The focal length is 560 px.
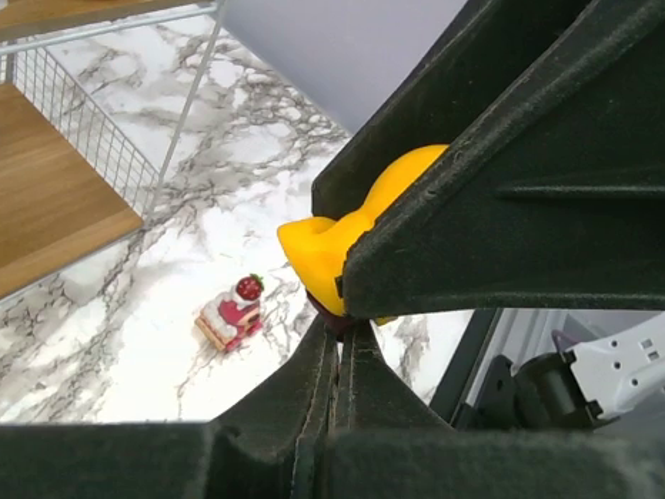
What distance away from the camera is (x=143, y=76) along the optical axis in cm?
65.1

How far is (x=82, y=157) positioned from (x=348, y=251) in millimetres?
493

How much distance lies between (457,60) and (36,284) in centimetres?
42.6

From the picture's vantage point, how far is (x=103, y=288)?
19.14 inches

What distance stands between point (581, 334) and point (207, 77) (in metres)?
0.602

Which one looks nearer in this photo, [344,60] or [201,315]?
[201,315]

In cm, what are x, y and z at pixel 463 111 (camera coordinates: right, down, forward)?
(3.4, -3.5, 14.3)

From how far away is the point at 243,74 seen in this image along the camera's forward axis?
73.6 cm

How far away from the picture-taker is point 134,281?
50.3cm

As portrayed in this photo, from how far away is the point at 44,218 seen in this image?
1.584ft

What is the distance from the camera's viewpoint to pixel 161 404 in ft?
1.486

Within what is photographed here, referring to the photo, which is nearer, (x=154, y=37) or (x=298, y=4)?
(x=154, y=37)

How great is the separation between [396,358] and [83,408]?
30.0cm

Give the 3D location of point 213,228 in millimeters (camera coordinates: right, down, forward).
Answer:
(-120, -21, 575)

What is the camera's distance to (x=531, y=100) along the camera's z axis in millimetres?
94

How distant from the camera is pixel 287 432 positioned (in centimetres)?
7.4

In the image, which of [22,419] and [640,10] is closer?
[640,10]

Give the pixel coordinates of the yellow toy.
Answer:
(364, 214)
